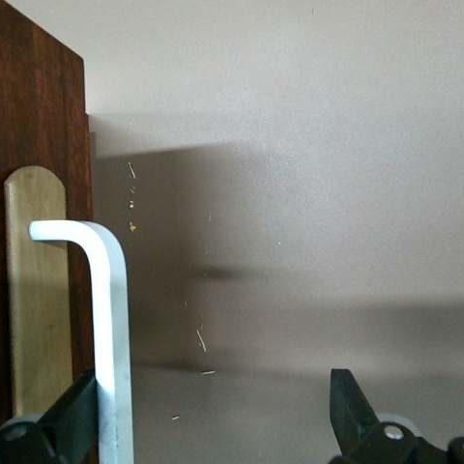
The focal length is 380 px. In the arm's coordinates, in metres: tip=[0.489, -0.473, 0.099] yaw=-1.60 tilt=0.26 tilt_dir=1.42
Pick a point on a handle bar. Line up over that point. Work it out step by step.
Handle bar: at (111, 319)
Going straight down, the gripper lands at: (269, 313)
Offset right in the image ≈ -0.028 m
Offset up in the image ≈ 0.035 m
Image right, in the arm's axes = (cos(yaw), sin(yaw)) = (cos(-1.60), sin(-1.60)) = (-0.029, -1.000)
Image up, in the arm's axes = (-sin(yaw), cos(yaw)) = (1.000, -0.029)
Move = offset right × image right + offset up × image up = -0.028 × (-0.029, -1.000) + 0.035 × (1.000, -0.029) = (0.036, 0.027) m
Target = tip + move = (0.489, -0.473) + (0.036, 0.027) = (0.525, -0.446) m
Distance to move = √(0.036² + 0.027²) = 0.045 m
Lined up to begin with (within 0.02 m)? 0.045 ≥ 0.02, so no
